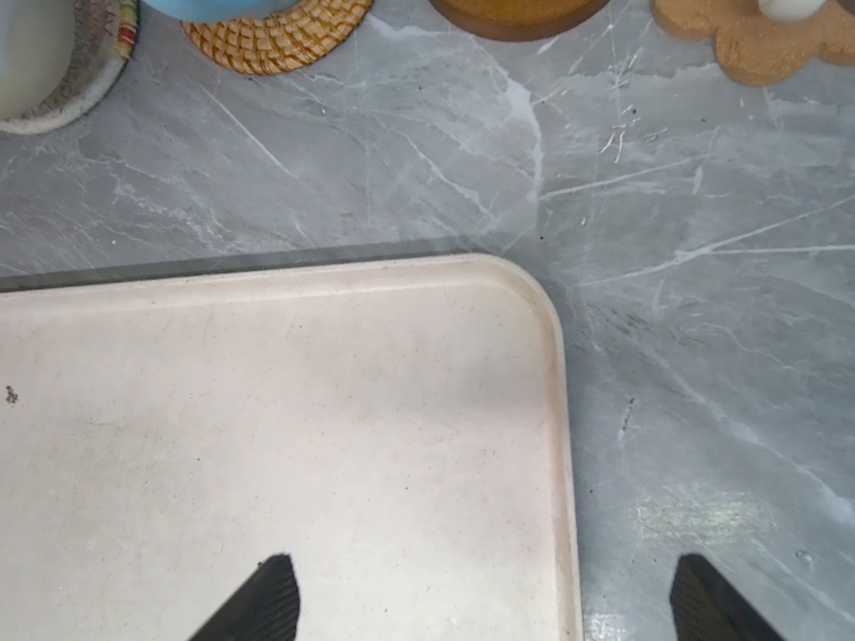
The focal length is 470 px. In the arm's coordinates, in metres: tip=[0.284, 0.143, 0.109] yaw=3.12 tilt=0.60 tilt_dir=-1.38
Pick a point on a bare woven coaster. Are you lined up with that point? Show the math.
Bare woven coaster: pixel (276, 43)
Going straight down, the gripper lands at: (520, 476)
Error right in the image ≈ -0.111 m
Error up in the image ≈ 0.180 m
Image right, in the arm's axes = (cos(yaw), sin(yaw)) = (cos(3.12), sin(3.12)) = (-1.000, 0.022)
Image up, in the arm's axes = (-sin(yaw), cos(yaw)) = (-0.022, -1.000)
Move = error right × image right + error up × image up = -0.111 × (-1.000, 0.022) + 0.180 × (-0.022, -1.000) = (0.107, -0.182) m
Target = tip + move = (0.284, 0.143) + (0.107, -0.182) = (0.391, -0.039) m
Length of the move = √(0.107² + (-0.182)²) = 0.211 m
Lined up (within 0.02 m)? 0.211 ≥ 0.02, so no
